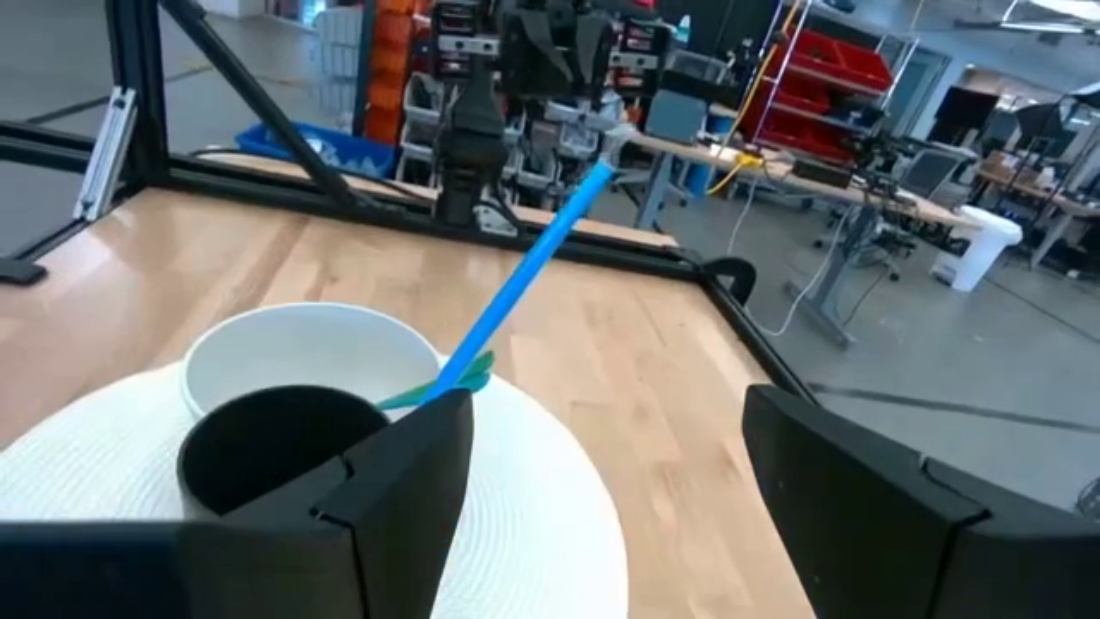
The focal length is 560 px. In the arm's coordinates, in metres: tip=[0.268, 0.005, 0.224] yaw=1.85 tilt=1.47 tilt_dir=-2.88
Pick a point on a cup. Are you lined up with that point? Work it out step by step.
Cup: at (275, 453)
Spot straight below the gripper: below the picture
Gap right in the picture: about -0.108 m
Gap up in the picture: about 0.096 m
Picture right, in the arm's axes = (cos(yaw), sin(yaw)) = (cos(1.85), sin(1.85)) = (-0.276, 0.961)
Picture up, in the arm's axes = (-sin(yaw), cos(yaw)) = (-0.961, -0.276)
Move = gap right * picture right + gap up * picture up = -0.108 * (-0.276, 0.961) + 0.096 * (-0.961, -0.276) = (-0.062, -0.130) m
Goal = tip + move = (0.268, 0.005) + (-0.062, -0.130) = (0.206, -0.125) m
Length of the move = sqrt((-0.062)^2 + (-0.130)^2) = 0.144 m
Lined up (within 0.02 m)? 0.144 >= 0.02, so no
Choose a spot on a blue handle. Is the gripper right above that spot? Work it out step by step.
Blue handle: at (525, 284)
Spot straight below the gripper: below the picture
Gap right in the picture: about -0.018 m
Gap up in the picture: about 0.084 m
Picture right, in the arm's axes = (cos(yaw), sin(yaw)) = (cos(1.85), sin(1.85)) = (-0.276, 0.961)
Picture up, in the arm's axes = (-sin(yaw), cos(yaw)) = (-0.961, -0.276)
Move = gap right * picture right + gap up * picture up = -0.018 * (-0.276, 0.961) + 0.084 * (-0.961, -0.276) = (-0.076, -0.040) m
Goal = tip + move = (0.268, 0.005) + (-0.076, -0.040) = (0.192, -0.035) m
Length of the move = sqrt((-0.076)^2 + (-0.040)^2) = 0.086 m
Lined up (within 0.02 m)? 0.086 >= 0.02, so no
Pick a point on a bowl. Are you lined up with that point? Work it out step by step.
Bowl: at (310, 346)
Spot straight below the gripper: below the picture
Gap right in the picture: about -0.149 m
Gap up in the picture: about 0.245 m
Picture right, in the arm's axes = (cos(yaw), sin(yaw)) = (cos(1.85), sin(1.85)) = (-0.276, 0.961)
Picture up, in the arm's axes = (-sin(yaw), cos(yaw)) = (-0.961, -0.276)
Move = gap right * picture right + gap up * picture up = -0.149 * (-0.276, 0.961) + 0.245 * (-0.961, -0.276) = (-0.194, -0.211) m
Goal = tip + move = (0.268, 0.005) + (-0.194, -0.211) = (0.074, -0.206) m
Length of the move = sqrt((-0.194)^2 + (-0.211)^2) = 0.287 m
Lined up (within 0.02 m)? 0.287 >= 0.02, so no
